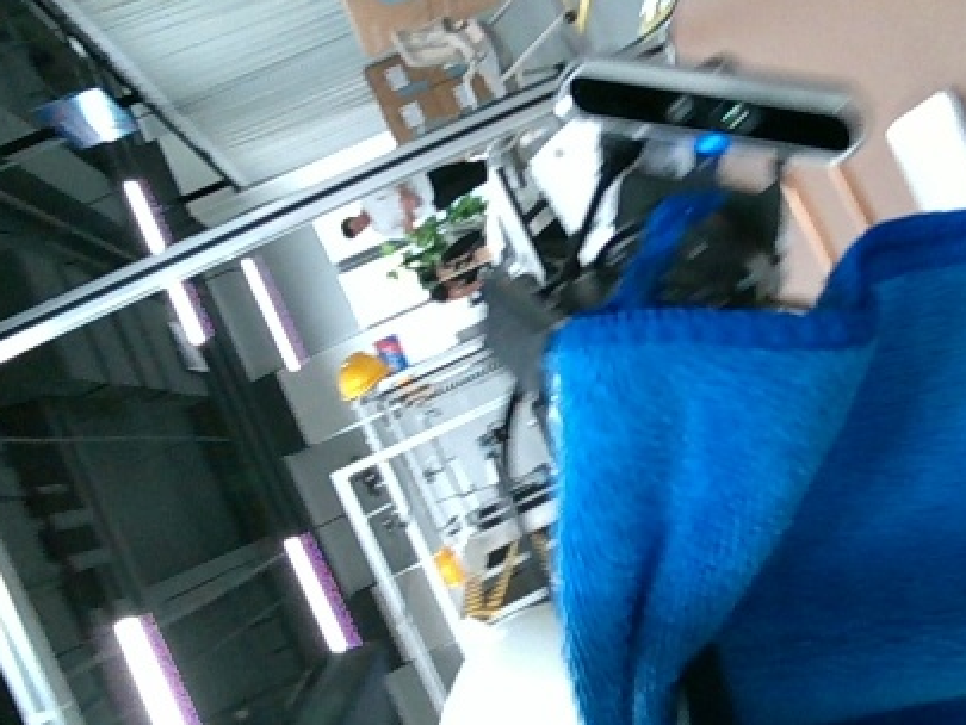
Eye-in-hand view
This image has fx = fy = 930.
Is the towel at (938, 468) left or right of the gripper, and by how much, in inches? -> right: 2.7
